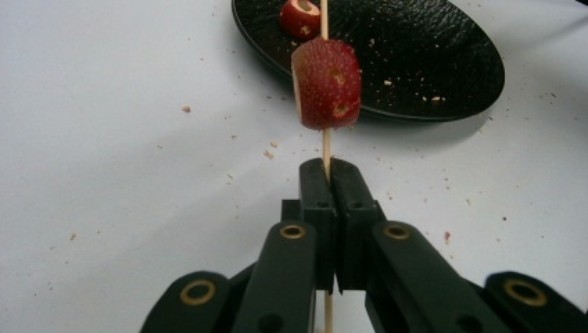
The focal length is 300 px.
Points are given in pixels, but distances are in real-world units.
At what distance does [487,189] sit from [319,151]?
104mm

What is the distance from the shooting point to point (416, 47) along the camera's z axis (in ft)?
0.800

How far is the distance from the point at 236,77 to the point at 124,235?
0.383 feet

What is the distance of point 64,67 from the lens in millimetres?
173

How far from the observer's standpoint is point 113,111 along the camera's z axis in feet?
0.527

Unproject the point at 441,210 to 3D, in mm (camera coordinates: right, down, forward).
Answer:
(80, 24, 164)

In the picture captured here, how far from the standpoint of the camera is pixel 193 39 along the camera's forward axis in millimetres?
210

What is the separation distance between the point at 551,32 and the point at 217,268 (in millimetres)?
434

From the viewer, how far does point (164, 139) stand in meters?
0.157

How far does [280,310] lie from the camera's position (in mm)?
49

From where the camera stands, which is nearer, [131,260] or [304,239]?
[304,239]

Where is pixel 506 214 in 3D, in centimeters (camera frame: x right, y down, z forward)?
(12.1, 2.7, 17.1)

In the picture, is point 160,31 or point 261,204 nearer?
point 261,204

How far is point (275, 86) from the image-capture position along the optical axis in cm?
19.6

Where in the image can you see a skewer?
(326,149)

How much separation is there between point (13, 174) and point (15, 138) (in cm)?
2.1

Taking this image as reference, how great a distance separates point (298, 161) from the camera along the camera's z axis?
0.539 feet

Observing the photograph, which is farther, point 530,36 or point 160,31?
point 530,36
